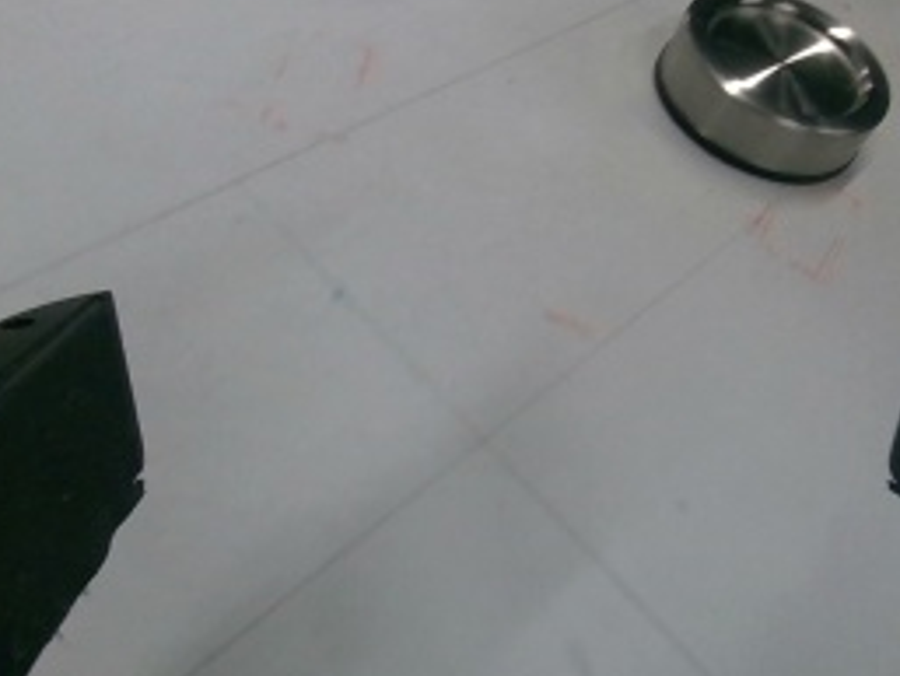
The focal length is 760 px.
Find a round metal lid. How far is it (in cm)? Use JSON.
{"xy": [775, 82], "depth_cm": 23.7}
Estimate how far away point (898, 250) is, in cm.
23.6
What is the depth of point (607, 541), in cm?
16.5
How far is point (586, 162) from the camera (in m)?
0.224
